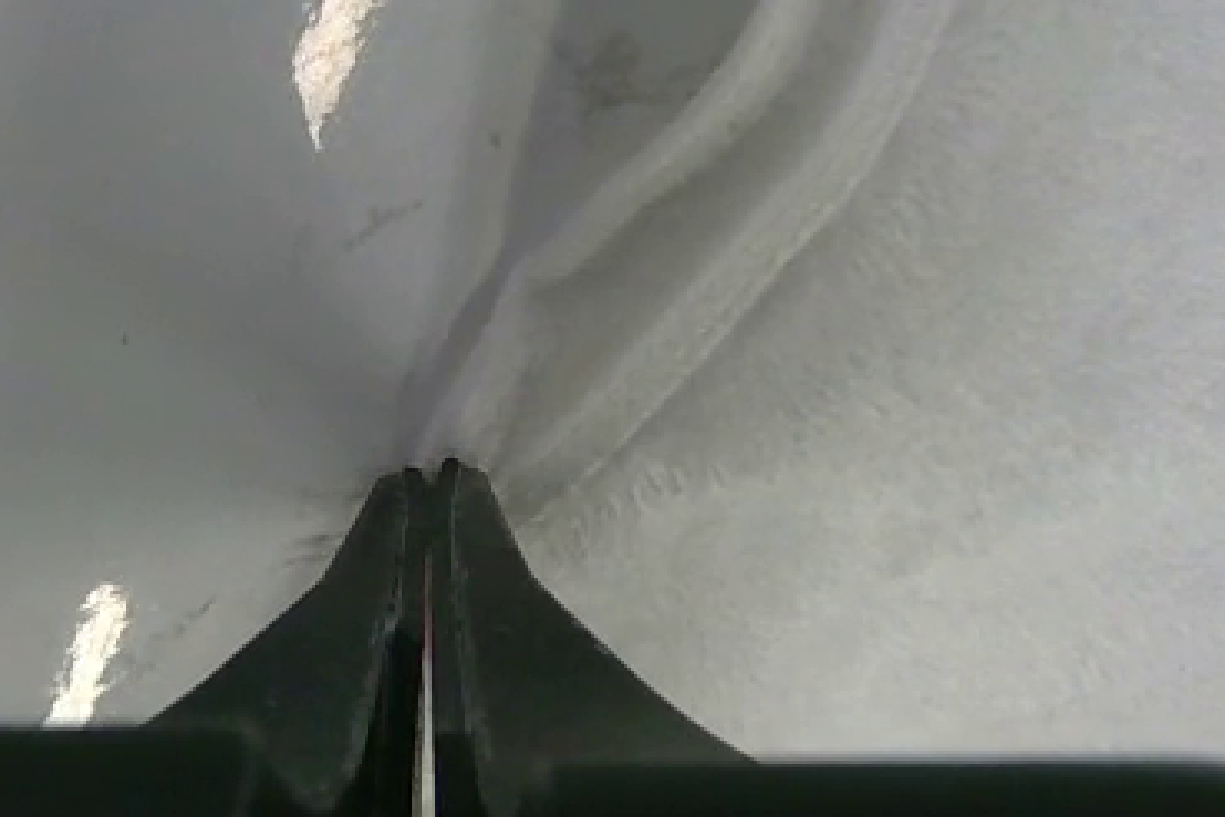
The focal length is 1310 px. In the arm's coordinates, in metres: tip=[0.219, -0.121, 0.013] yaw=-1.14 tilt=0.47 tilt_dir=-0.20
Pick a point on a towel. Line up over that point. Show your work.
Towel: at (1000, 390)
Spot straight below the gripper: (409, 472)
Offset right in the picture: about 0.074 m
Offset up in the picture: about 0.005 m
Picture right, in the arm's axes = (cos(yaw), sin(yaw)) = (cos(-1.14), sin(-1.14)) = (0.418, -0.909)
Picture up, in the arm's axes = (-sin(yaw), cos(yaw)) = (0.909, 0.418)
Move = offset right * picture right + offset up * picture up = 0.074 * (0.418, -0.909) + 0.005 * (0.909, 0.418) = (0.035, -0.065) m
Goal = tip + move = (0.219, -0.121) + (0.035, -0.065) = (0.254, -0.186) m
Length of the move = sqrt(0.035^2 + (-0.065)^2) = 0.074 m
Lined up already (within 0.02 m)? 0.074 >= 0.02, so no
